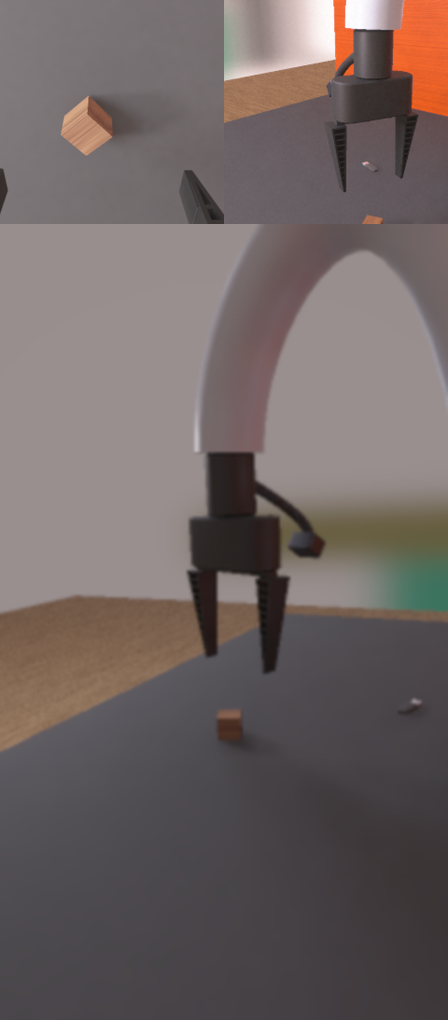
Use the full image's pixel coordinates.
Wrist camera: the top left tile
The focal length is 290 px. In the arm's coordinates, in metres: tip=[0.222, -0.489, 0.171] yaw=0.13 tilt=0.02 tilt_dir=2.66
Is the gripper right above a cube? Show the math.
Cube: pixel (87, 126)
Going straight down, the gripper lands at: (95, 101)
Gap right in the picture ≈ -0.006 m
Gap up in the picture ≈ -0.004 m
Picture right, in the arm's axes = (cos(yaw), sin(yaw)) = (cos(0.13), sin(0.13)) = (0.992, 0.130)
Picture up, in the arm's axes = (-sin(yaw), cos(yaw)) = (-0.130, 0.992)
Move = gap right × picture right + gap up × picture up = -0.006 × (0.992, 0.130) + (-0.004) × (-0.130, 0.992) = (-0.005, -0.005) m
Goal = tip + move = (0.222, -0.489) + (-0.005, -0.005) = (0.217, -0.494) m
Distance to move = √((-0.005)² + (-0.005)²) = 0.007 m
Lined up (within 0.02 m)? 0.007 < 0.02, so yes
